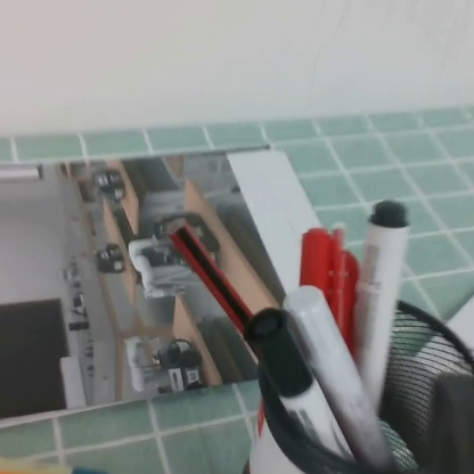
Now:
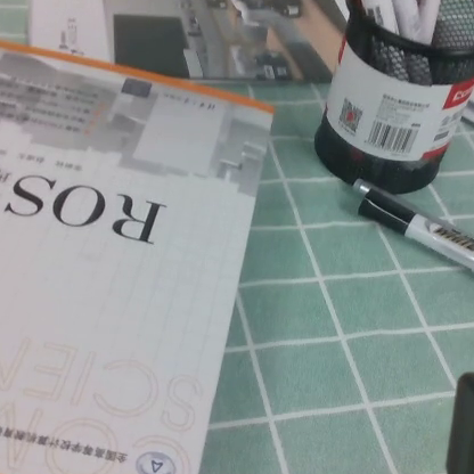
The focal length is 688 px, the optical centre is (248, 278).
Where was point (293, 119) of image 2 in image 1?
[210, 454]
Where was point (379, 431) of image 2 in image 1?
out of view
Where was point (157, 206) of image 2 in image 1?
out of view
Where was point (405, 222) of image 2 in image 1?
out of view
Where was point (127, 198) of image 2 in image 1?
out of view
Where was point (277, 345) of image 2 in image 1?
out of view
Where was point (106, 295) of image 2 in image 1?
out of view
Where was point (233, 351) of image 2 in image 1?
out of view
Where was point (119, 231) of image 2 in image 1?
out of view
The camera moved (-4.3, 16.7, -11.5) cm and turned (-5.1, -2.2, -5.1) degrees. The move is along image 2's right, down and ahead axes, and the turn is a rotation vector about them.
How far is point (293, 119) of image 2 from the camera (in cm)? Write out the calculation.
Same point in image 1: (210, 454)
Lens distortion: small
Corrected for the turn = (210, 454) rotated by (5.1, 2.2, 5.1) degrees = (224, 387)
Shift in y = 387 - 119 = 268 px
Pixels from centre = 387 - 278 = 109 px
Depth = (focal length * move down - pixels from centre * move ahead) / shift = (688 * 16.7 - 109 * (-11.5)) / 268 = (11489.6 - (-1253.5)) / 268 = 12743.1 / 268 = 47.5 cm
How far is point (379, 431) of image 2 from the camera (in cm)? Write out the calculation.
Same point in image 1: out of view, so can't triangulate
Depth: about 32.2 cm
